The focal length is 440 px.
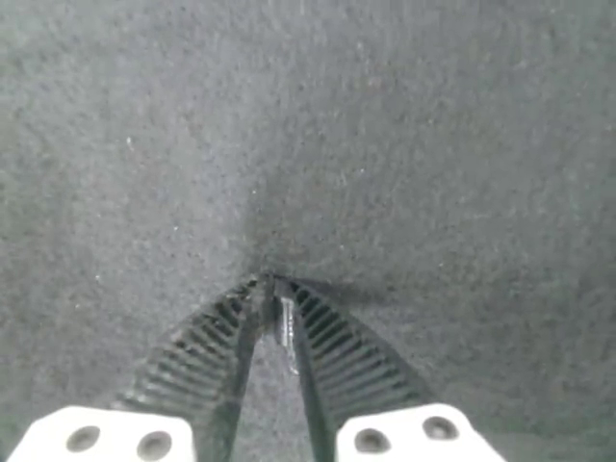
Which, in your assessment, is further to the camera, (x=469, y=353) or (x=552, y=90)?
(x=469, y=353)

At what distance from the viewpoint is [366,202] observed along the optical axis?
0.108 metres

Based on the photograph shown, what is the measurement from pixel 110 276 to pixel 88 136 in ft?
0.121

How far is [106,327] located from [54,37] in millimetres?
75

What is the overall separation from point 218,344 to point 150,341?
4.2 centimetres

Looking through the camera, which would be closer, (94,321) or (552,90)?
(552,90)

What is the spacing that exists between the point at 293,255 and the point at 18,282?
76mm

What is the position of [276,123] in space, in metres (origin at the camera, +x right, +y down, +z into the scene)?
(-0.006, -0.023, 0.100)

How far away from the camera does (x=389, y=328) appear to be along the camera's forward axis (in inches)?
4.65

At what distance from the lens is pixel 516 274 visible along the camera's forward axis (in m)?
0.112

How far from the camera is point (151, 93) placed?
0.100 meters

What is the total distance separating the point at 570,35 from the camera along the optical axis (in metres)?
0.094

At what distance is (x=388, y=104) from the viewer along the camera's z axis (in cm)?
10.1

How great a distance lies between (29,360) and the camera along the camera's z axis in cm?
12.8

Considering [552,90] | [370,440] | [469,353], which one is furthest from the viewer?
[469,353]

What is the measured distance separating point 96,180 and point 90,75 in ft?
0.081

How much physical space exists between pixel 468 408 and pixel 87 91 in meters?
0.130

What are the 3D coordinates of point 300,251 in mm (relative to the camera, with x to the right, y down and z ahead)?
(0, 7, 110)

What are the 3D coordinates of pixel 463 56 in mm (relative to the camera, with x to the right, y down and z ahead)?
(36, -37, 97)

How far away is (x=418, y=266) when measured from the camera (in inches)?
4.42

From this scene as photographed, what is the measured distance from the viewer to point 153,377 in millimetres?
82

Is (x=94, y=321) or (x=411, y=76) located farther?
(x=94, y=321)

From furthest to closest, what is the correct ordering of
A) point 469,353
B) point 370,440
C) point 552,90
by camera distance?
point 469,353 > point 552,90 > point 370,440
